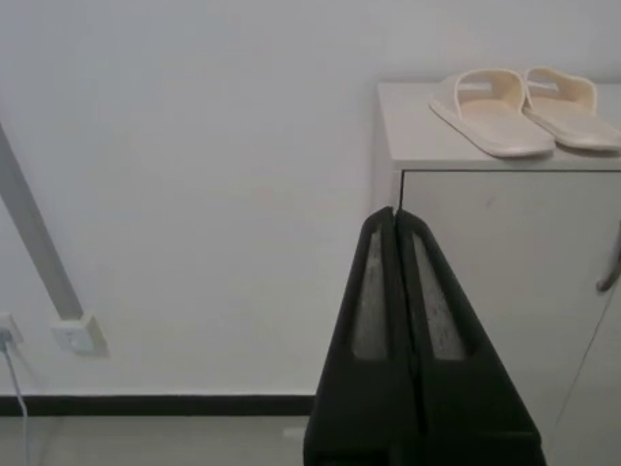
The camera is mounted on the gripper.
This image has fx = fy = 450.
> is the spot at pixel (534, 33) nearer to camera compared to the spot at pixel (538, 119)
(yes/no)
no
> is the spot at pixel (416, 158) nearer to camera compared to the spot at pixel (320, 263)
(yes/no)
yes
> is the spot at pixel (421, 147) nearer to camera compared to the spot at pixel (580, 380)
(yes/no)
yes
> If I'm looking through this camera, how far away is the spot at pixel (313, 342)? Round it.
Maybe 0.67 metres.
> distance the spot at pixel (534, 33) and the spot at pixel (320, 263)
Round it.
Estimated: 0.37 metres.
